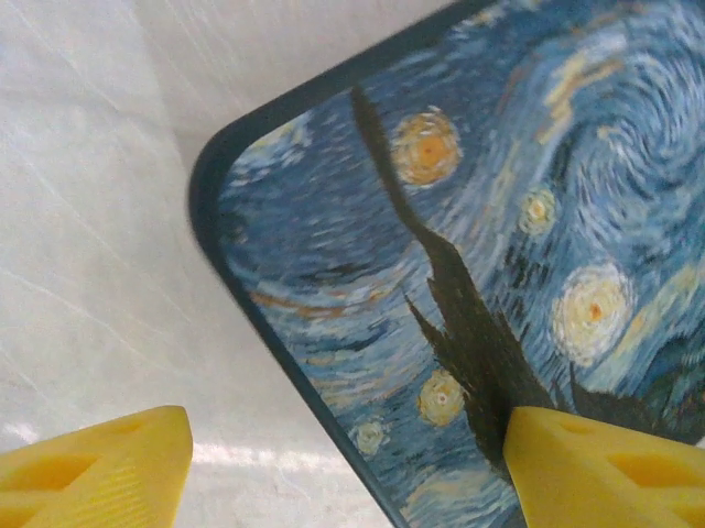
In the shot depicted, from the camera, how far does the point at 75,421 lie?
13.1 cm

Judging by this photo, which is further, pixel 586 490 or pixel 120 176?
pixel 120 176

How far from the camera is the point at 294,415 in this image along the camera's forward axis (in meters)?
0.156

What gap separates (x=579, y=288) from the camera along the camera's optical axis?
8.7 cm

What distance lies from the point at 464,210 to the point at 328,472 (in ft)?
0.424

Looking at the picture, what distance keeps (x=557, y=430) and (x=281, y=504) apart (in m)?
0.121

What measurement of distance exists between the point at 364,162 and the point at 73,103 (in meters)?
0.095

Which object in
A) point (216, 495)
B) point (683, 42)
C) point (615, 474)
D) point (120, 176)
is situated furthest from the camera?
point (216, 495)

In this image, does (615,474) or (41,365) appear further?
(41,365)

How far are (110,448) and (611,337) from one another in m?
0.098

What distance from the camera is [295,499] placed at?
16.2 cm

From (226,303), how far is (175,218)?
3.1 cm

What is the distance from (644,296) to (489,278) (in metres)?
0.039

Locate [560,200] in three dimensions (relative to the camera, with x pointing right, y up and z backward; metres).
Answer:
(0.041, 0.012, -0.082)

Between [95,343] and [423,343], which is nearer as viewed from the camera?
[423,343]

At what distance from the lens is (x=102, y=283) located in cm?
12.7

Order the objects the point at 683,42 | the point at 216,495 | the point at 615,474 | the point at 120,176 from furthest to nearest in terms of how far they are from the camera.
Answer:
1. the point at 216,495
2. the point at 120,176
3. the point at 683,42
4. the point at 615,474

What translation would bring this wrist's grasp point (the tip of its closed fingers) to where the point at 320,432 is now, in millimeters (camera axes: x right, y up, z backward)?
(-11, -27, -68)

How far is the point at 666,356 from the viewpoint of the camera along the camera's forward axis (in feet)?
0.311

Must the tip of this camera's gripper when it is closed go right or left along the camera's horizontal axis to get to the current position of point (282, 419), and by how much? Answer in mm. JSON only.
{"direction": "left", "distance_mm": 24}

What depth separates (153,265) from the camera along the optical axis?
13.1 cm

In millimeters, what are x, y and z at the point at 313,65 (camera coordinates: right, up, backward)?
(-10, 63, -136)

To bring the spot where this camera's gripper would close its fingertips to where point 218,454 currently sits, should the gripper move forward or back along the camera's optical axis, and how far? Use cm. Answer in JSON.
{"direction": "forward", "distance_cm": 5.6}

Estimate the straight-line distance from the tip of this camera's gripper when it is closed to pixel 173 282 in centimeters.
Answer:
7.4

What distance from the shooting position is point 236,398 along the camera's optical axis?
0.483ft

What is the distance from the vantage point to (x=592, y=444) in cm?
7.1

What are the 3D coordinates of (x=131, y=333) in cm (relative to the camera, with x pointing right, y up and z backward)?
(-6.6, -2.1, -13.2)
